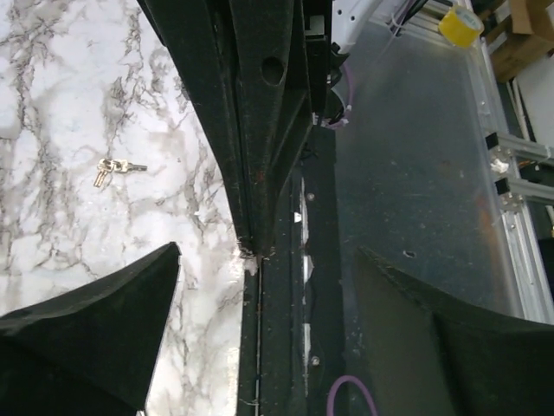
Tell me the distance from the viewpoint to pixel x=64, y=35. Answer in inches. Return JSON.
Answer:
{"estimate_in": 19}
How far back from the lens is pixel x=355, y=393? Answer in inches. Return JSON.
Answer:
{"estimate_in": 18}
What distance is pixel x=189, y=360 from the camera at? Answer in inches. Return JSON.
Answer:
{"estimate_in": 16}
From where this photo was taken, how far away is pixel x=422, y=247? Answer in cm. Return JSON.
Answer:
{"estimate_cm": 59}
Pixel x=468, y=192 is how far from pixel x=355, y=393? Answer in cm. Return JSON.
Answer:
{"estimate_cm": 45}
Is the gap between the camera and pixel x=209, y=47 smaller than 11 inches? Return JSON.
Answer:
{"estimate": true}
